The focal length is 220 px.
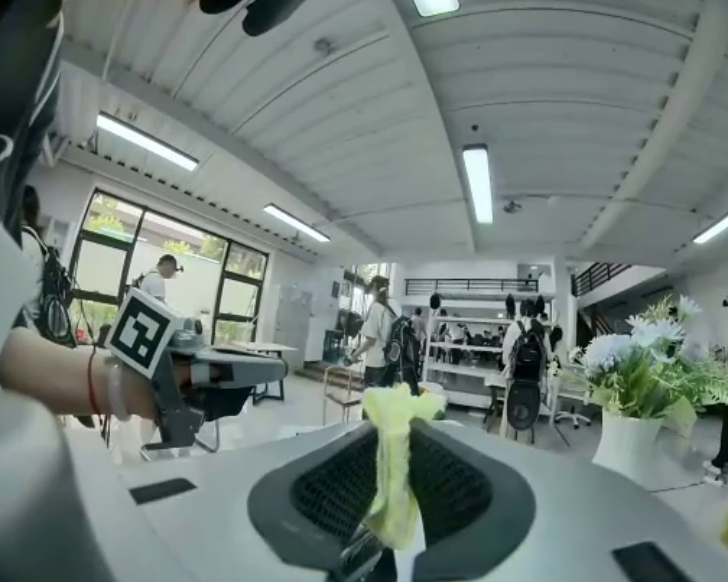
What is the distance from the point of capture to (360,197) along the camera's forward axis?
2931 millimetres

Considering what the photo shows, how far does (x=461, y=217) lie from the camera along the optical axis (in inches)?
113.93

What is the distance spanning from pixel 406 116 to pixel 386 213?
5.382 ft

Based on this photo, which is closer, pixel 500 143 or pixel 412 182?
pixel 500 143

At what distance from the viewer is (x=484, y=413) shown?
2553 millimetres

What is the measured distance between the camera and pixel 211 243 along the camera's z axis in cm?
385.9

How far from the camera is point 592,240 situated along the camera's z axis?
7.109 ft

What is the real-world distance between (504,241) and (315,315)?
4.25 meters

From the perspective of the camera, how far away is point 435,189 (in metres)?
2.48

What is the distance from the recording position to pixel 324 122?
1800 mm

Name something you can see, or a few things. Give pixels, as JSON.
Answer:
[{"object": "cloth", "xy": [392, 470]}]

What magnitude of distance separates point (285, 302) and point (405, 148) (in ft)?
11.71

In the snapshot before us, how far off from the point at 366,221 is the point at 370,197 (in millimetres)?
694

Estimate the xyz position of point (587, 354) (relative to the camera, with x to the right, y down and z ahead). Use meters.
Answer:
(0.273, 0.073, 0.180)

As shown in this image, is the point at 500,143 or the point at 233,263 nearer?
the point at 500,143

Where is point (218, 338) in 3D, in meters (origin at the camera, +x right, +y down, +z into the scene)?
(-2.859, 0.866, 3.914)

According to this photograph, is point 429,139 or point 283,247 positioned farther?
point 283,247

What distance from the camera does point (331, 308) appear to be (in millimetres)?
5404
